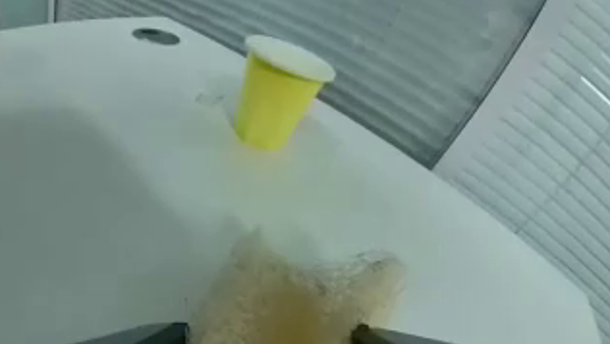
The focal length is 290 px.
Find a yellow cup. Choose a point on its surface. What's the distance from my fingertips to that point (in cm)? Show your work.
Where the fingertips would meet: at (255, 314), depth ~ 10.7 cm
Yellow cup: at (286, 76), depth ~ 19.5 cm
Ahead = object depth - fingertip depth = 19.5 - 10.7 = 8.8 cm
Right of the fingertips ~ 1.6 cm
Down from the fingertips ~ -12.3 cm
Straight-line distance = sqrt(ahead**2 + right**2 + down**2) = sqrt(8.8**2 + 1.6**2 + (-12.3)**2) = 15.2 cm
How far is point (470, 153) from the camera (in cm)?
35.0
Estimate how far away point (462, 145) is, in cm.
35.0
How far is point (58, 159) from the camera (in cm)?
16.7
